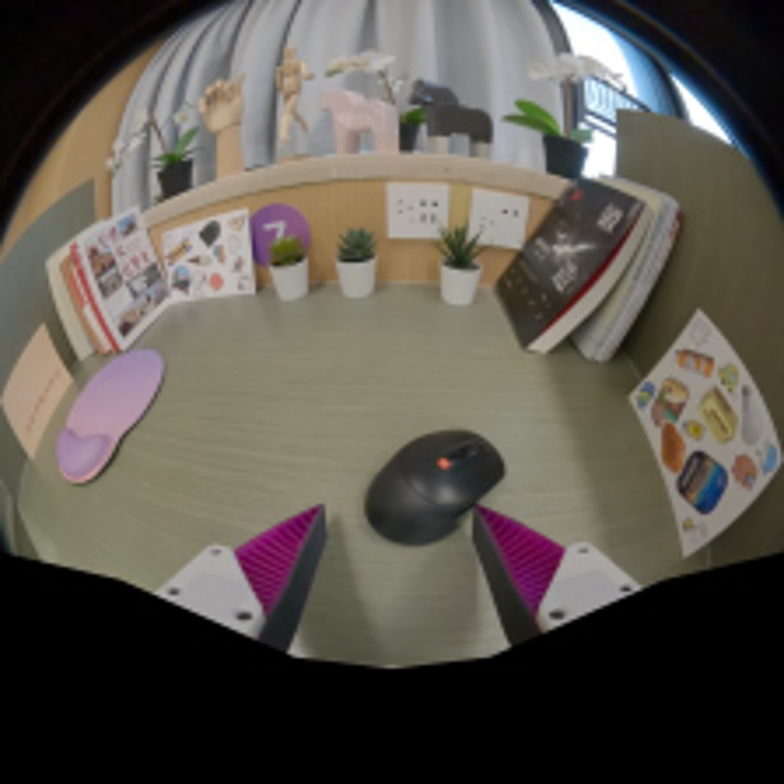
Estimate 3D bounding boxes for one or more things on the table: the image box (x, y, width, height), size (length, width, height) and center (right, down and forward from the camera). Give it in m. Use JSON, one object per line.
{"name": "black computer mouse", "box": [364, 430, 140, 116], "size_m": [0.095, 0.059, 0.039], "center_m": [0.029, 0.065, 0.200]}

